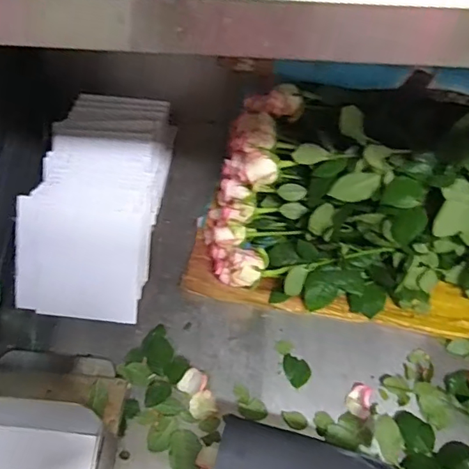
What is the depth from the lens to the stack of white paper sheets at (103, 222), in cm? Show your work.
Edges: (112, 96), (67, 318)
Real size across the line of sight ≈ 36.5 cm
Size in the image = sqrt((112 - 67)^2 + (318 - 96)^2) = 227 px
Focal length ≈ 490 px
Distance = focal length * real size / size in the image = 490 * 36.5 / 227 = 78.8 cm
